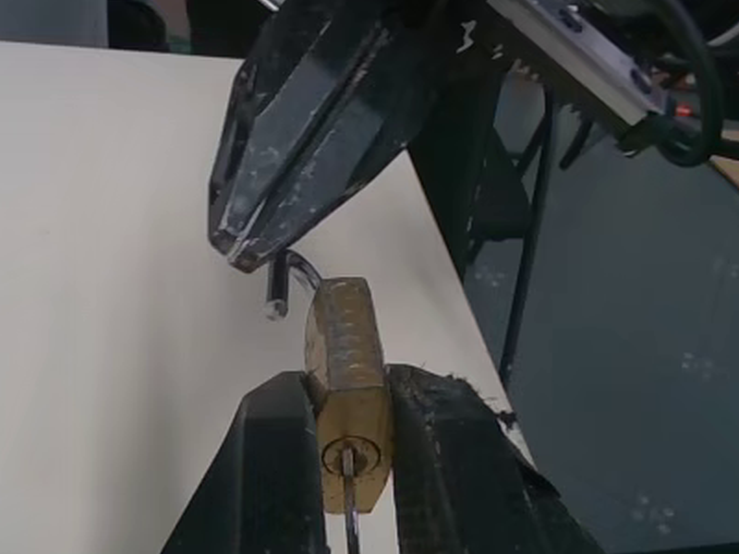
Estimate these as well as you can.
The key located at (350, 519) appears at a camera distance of 10.3 cm.
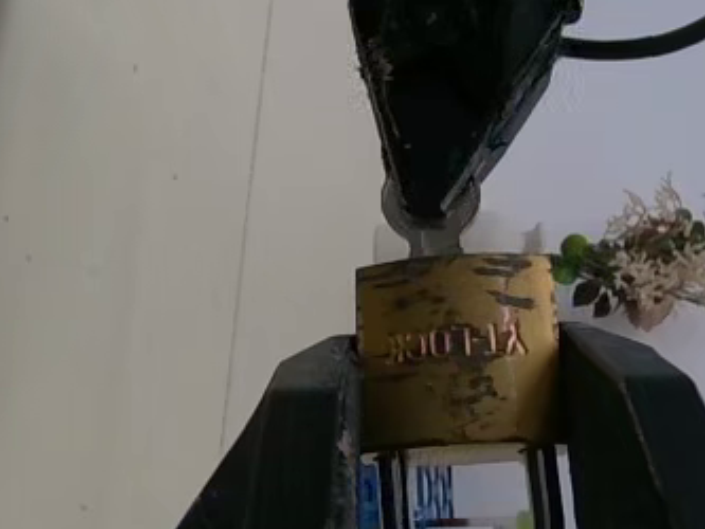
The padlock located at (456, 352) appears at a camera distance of 9.5 cm.
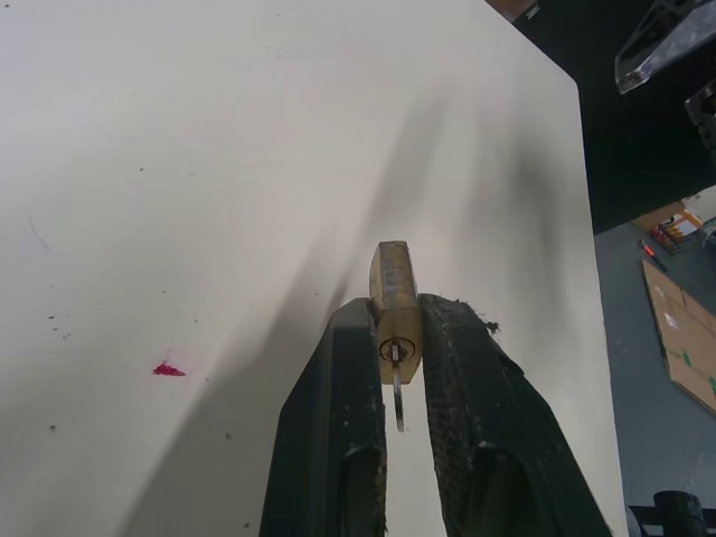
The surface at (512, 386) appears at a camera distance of 6.8 cm.
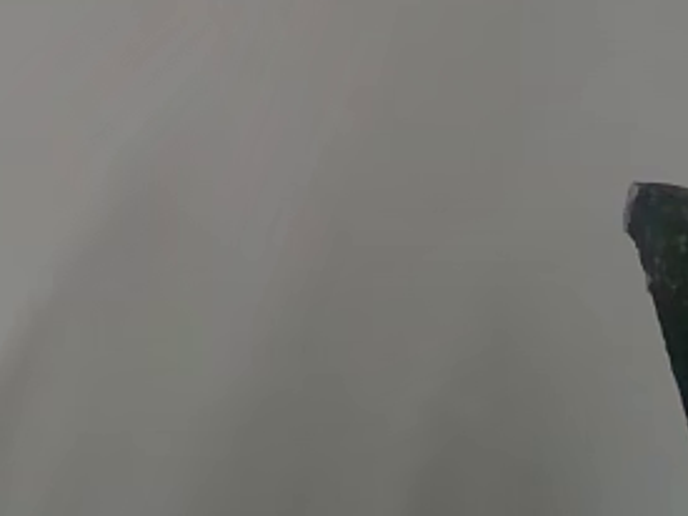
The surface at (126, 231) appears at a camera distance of 17.7 cm.
